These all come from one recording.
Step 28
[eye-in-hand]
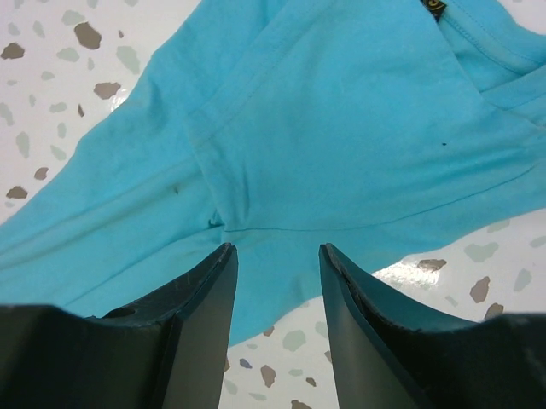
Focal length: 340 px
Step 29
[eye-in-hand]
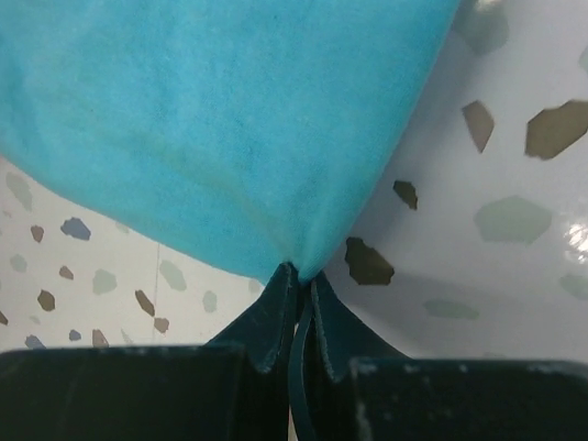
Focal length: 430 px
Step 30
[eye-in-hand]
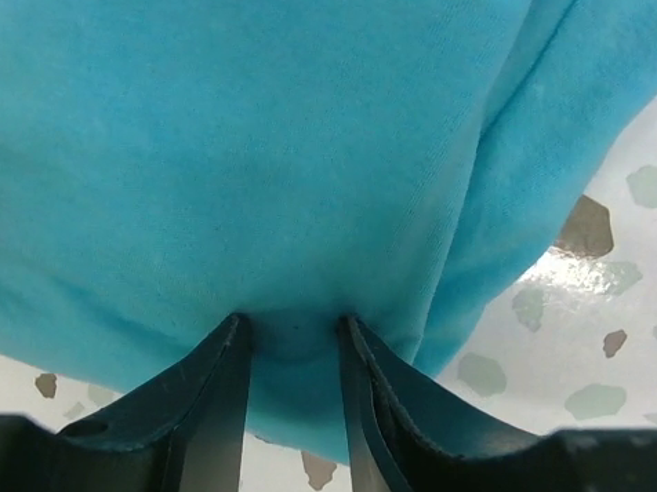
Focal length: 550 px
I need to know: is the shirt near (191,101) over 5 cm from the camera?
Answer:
Yes
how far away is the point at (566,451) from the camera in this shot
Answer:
Roughly 3.3 cm
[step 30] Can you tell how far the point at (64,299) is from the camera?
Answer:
Roughly 14.9 cm
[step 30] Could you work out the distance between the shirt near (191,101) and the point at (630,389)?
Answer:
Roughly 13.9 cm
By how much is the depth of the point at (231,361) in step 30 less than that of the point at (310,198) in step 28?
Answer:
13.0 cm
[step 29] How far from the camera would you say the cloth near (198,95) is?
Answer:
Roughly 13.6 cm
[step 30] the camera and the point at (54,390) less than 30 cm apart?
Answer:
Yes
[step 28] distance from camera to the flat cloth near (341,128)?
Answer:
Roughly 22.6 cm
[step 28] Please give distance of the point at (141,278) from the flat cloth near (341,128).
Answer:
Roughly 19.4 cm
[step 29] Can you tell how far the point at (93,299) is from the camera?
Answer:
Roughly 21.9 cm
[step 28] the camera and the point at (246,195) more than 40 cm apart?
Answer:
No
